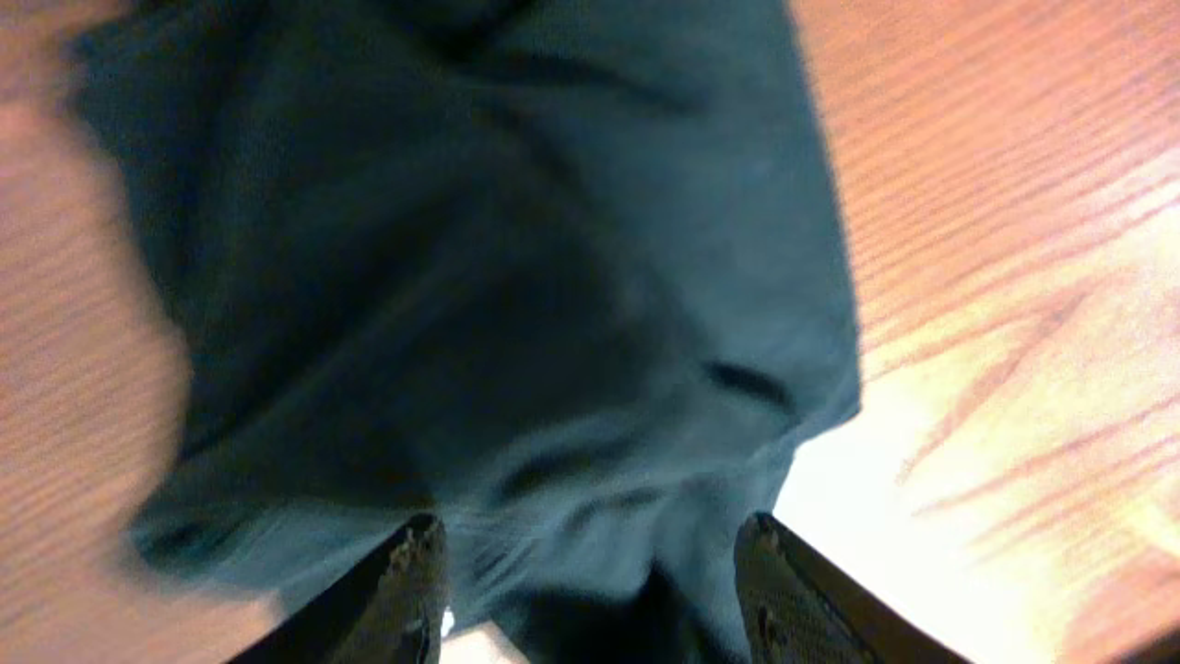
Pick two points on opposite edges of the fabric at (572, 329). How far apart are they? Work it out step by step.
Physical size ~ 19.6 cm
Edges: (179, 329), (856, 329)
Size in the image = 856 - 179 = 677 px
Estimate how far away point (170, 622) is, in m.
0.18
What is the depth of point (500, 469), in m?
0.16
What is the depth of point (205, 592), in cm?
18.2
